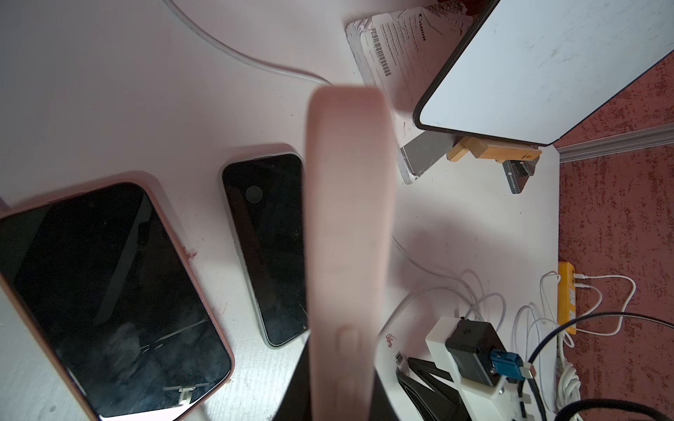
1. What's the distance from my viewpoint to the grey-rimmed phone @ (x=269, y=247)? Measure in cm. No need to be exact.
20 cm
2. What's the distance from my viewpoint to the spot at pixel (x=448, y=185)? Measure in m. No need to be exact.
0.35 m
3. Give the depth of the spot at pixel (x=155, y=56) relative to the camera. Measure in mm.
169 mm
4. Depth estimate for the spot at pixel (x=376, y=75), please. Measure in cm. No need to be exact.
27 cm
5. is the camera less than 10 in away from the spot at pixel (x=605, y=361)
no
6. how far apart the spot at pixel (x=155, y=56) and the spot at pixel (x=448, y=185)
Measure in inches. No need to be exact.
14 in
